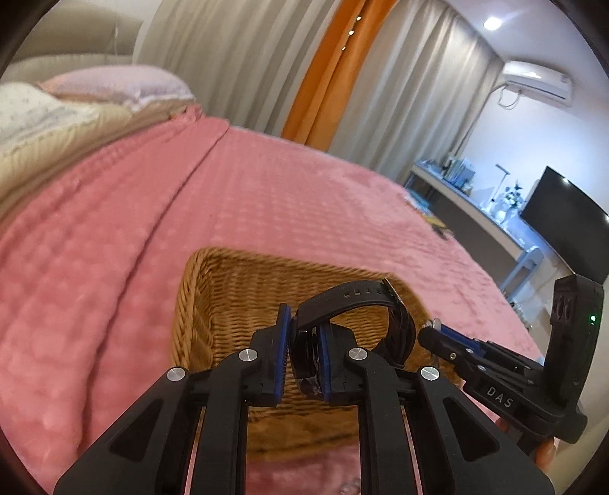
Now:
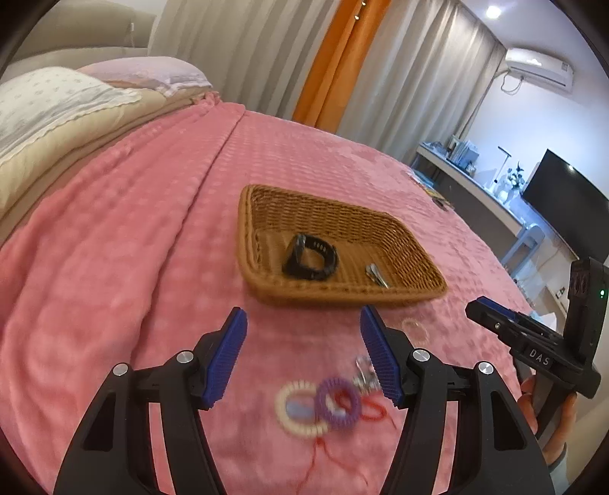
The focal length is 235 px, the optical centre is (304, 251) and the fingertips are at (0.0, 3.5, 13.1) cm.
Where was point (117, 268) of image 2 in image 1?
[45, 371]
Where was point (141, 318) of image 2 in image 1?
[74, 451]
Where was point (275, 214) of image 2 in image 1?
[239, 287]
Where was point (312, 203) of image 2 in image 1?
[290, 271]
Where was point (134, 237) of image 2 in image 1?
[61, 323]
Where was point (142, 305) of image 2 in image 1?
[70, 432]
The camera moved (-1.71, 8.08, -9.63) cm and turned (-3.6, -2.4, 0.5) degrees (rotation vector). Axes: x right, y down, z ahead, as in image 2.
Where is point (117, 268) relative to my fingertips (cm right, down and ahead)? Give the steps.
Match in image 1: (45, 371)
Lens distortion: too large to triangulate
Depth by eye ≈ 18.8 cm
Right of the camera ≈ -19.5 cm
Down from the camera ≈ 1.7 cm
From the fingertips = (right, down, depth) - fingertips = (-19.5, 1.7, 18.8) - (0.0, 3.5, 13.1) = (-19.5, -1.8, 5.7) cm
Between the fingers? no
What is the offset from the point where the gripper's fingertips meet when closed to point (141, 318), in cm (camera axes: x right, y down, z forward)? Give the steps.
Match in image 1: (74, 451)
Lens distortion: too large to triangulate
Depth by eye ≈ 16.2 cm
Right of the camera ≈ -14.2 cm
Down from the camera ≈ 5.8 cm
From the fingertips = (right, down, depth) - fingertips = (-14.2, 5.8, 16.2) - (0.0, 3.5, 13.1) = (-14.2, 2.3, 3.1) cm
Between the fingers? no
